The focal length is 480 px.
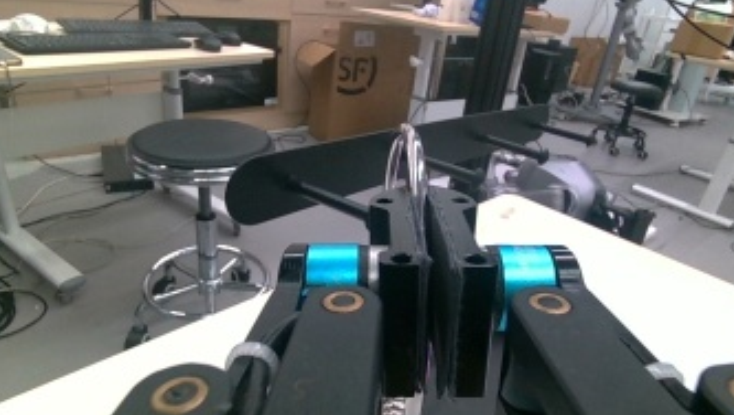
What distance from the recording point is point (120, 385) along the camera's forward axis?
12.47 inches

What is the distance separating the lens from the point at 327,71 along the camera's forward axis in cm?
244.2

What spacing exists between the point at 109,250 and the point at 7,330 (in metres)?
0.398

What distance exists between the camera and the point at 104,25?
140.0 centimetres

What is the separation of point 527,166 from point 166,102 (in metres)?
1.448

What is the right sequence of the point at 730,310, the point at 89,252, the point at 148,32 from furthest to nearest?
the point at 89,252
the point at 148,32
the point at 730,310

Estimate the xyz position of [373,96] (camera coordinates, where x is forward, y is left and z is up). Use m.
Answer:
(2.551, -0.037, 0.585)

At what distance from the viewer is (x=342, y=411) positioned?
0.176 feet

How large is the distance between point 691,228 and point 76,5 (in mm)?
2771

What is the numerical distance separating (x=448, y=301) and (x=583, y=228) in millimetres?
587

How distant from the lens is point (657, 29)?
3.581 m

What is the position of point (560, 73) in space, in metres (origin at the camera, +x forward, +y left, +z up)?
(3.606, -1.466, 1.004)

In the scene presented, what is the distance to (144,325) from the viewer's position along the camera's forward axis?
1.203 metres

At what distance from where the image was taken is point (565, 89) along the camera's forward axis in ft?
12.301

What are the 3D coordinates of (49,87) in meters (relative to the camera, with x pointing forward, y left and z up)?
(1.436, 0.936, 0.353)

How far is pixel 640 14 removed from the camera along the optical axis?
361.5cm

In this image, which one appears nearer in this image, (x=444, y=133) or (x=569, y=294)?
(x=569, y=294)

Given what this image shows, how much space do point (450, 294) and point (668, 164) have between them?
3.495 meters

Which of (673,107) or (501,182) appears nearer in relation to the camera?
(501,182)

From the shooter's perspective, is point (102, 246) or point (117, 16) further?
point (117, 16)

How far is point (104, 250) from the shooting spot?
1.540 m

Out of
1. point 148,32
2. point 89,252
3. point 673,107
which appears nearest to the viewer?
point 148,32

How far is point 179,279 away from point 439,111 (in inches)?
53.10
